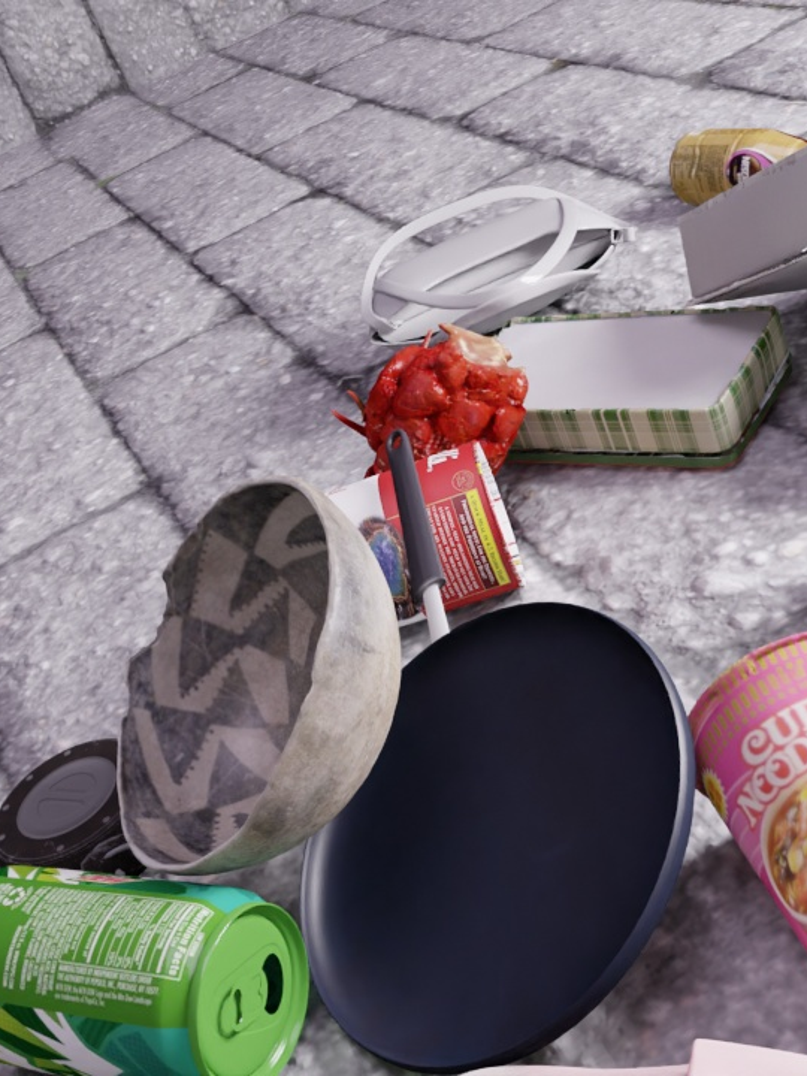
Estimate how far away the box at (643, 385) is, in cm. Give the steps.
Endpoints: (513, 359), (787, 344)
Physical span ≈ 17.3 cm
Apparent span = √((787 − 513)² + (359 − 344)²) = 274 px
Focal length ≈ 1370 px
Depth = focal length × physical span / apparent span = 1370 × 17.3 / 274 = 86.5 cm
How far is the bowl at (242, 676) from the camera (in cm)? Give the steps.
Endpoints: (290, 479), (234, 870)
Physical span ≈ 17.6 cm
Apparent span = √((290 − 234)² + (870 − 479)²) = 395 px
Depth = focal length × physical span / apparent span = 1370 × 17.6 / 395 = 61.0 cm
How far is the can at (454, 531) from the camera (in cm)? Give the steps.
Endpoints: (330, 498), (481, 446)
Physical span ≈ 8.9 cm
Apparent span = √((481 − 330)² + (498 − 446)²) = 160 px
Depth = focal length × physical span / apparent span = 1370 × 8.9 / 160 = 76.2 cm
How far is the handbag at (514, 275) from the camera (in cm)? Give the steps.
Endpoints: (373, 338), (622, 219)
Physical span ≈ 19.5 cm
Apparent span = √((622 − 373)² + (338 − 219)²) = 276 px
Depth = focal length × physical span / apparent span = 1370 × 19.5 / 276 = 96.8 cm
